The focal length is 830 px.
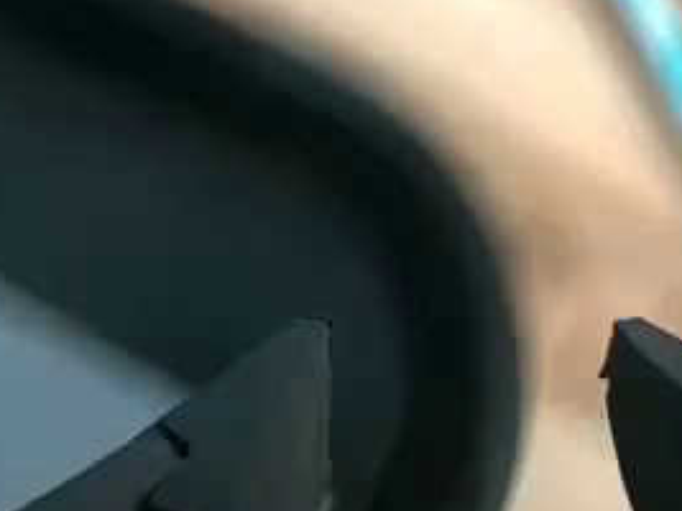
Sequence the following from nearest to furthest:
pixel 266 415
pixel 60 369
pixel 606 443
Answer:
pixel 266 415 < pixel 60 369 < pixel 606 443

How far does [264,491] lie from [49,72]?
137 mm

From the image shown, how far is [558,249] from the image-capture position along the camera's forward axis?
0.20m

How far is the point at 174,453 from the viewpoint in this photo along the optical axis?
72 millimetres

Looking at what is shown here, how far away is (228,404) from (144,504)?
1.9cm

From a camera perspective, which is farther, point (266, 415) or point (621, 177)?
point (621, 177)

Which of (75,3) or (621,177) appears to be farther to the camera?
(621,177)

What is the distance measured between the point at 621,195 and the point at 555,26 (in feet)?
0.16

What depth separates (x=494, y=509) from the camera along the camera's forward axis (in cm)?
16.5

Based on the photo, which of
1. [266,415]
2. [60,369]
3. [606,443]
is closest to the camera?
[266,415]

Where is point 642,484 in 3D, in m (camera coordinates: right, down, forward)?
(0.034, 0.025, 0.091)

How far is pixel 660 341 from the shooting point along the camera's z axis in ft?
0.31

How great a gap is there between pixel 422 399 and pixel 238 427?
4.22 inches

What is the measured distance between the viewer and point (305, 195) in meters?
0.19

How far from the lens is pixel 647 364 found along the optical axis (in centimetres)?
8.7

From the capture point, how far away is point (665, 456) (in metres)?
0.09

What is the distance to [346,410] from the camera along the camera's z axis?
181mm

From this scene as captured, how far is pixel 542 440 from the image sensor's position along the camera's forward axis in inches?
7.57

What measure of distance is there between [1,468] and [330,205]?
84 mm

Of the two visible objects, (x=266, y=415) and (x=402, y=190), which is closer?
(x=266, y=415)

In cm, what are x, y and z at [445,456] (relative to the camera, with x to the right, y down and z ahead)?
(2.2, 4.1, 17.0)

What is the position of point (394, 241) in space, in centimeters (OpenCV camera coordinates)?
(1.3, -0.3, 18.8)

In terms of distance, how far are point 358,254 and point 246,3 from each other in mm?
67
